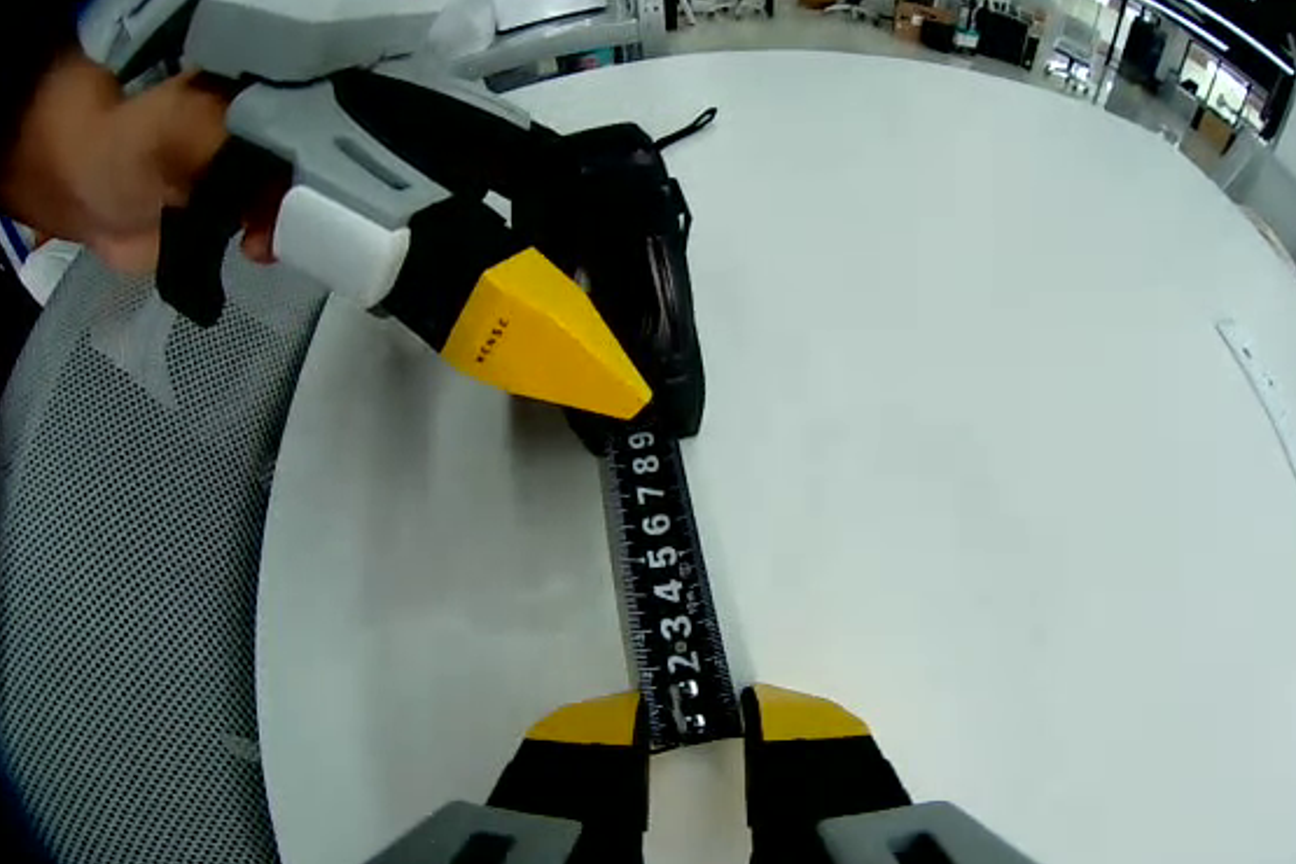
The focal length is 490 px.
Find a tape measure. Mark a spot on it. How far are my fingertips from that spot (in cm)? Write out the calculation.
Where the fingertips would meet: at (717, 683), depth ≈ 12.5 cm
Tape measure: at (676, 645), depth ≈ 11.8 cm
Forward = object depth - fingertip depth = 11.8 - 12.5 = -0.7 cm
Right of the fingertips ≈ -1.1 cm
Down from the fingertips ≈ -1.5 cm
Total distance = sqrt(forward^2 + right^2 + down^2) = sqrt((-0.7)^2 + (-1.1)^2 + (-1.5)^2) = 2.0 cm
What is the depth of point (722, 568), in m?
0.144
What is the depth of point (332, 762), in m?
0.111
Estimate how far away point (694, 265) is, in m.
0.207
